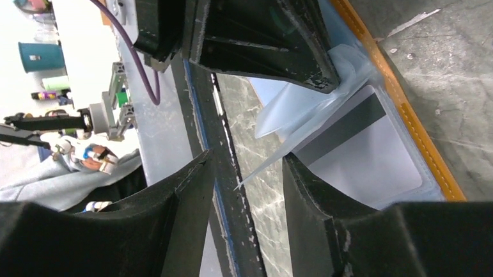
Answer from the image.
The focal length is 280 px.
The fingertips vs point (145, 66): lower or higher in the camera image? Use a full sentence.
The fingertips are lower in the camera image.

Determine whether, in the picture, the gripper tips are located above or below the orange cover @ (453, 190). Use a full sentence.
In the picture, the gripper tips are above the orange cover @ (453, 190).

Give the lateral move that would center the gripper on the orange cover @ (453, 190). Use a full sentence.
The off-center distance of the orange cover @ (453, 190) from the gripper centerline is 94 mm right.

